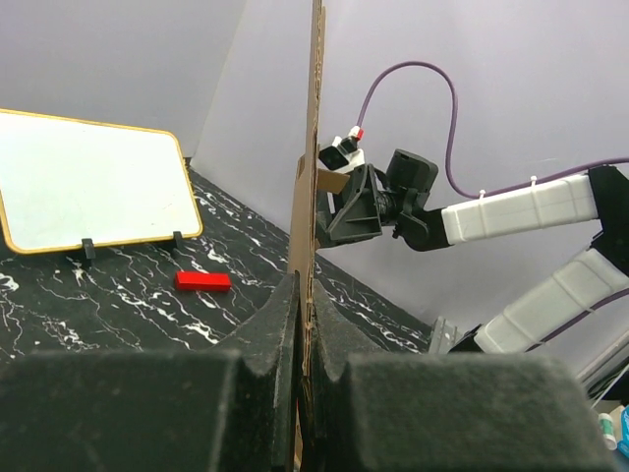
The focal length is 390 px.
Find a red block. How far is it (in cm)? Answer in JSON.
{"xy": [187, 280], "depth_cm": 59.7}
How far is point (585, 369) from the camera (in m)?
0.765
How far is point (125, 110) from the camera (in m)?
0.770
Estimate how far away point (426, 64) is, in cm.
73.6
